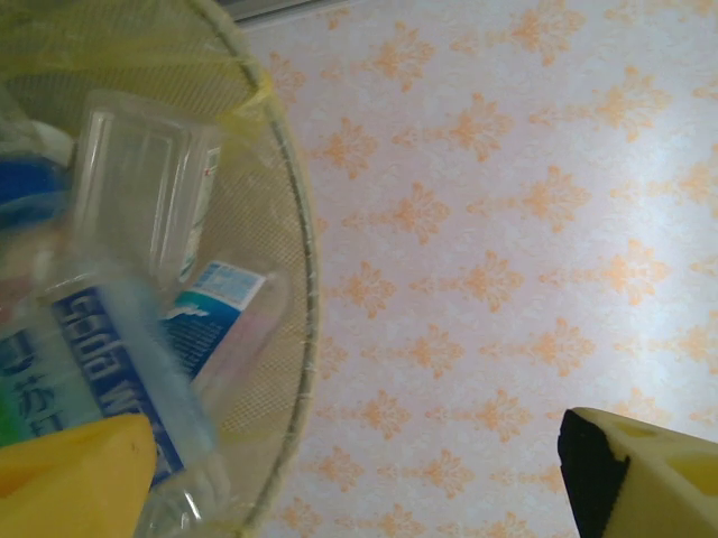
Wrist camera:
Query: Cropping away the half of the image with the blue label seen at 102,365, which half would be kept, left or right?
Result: Right.
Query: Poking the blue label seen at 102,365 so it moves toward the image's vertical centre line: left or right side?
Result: Left.
